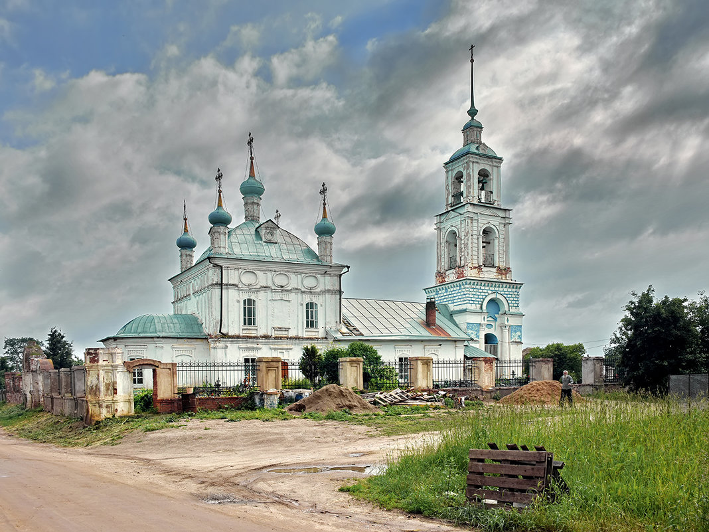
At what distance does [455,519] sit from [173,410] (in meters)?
15.4

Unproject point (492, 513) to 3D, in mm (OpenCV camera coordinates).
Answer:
(1646, 2951, 7418)

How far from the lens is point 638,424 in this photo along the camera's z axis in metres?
9.45

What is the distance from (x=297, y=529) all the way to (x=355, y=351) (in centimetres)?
2250

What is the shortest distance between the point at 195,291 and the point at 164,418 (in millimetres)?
15345

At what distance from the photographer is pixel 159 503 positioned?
8562 mm

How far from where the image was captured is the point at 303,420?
19250 mm

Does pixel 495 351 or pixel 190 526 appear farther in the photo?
pixel 495 351

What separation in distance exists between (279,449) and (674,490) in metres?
9.01

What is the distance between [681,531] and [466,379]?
1027 inches

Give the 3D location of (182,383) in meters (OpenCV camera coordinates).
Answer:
(-7.86, 5.38, 28.42)

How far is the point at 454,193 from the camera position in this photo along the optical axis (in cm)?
4494

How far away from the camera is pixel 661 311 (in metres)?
23.8

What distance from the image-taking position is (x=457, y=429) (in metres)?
10.3

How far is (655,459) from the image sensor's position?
8086 millimetres

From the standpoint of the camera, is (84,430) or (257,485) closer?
(257,485)

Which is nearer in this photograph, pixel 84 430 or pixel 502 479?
pixel 502 479

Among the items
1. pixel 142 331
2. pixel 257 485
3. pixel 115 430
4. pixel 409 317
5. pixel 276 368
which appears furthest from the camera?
pixel 409 317

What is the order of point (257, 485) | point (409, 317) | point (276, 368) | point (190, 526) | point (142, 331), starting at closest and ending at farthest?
point (190, 526), point (257, 485), point (276, 368), point (142, 331), point (409, 317)

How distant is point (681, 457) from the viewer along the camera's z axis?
313 inches

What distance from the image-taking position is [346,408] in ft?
69.1

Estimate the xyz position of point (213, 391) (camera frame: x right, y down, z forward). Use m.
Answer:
(-5.49, 4.88, 24.16)

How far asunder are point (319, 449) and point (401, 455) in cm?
394
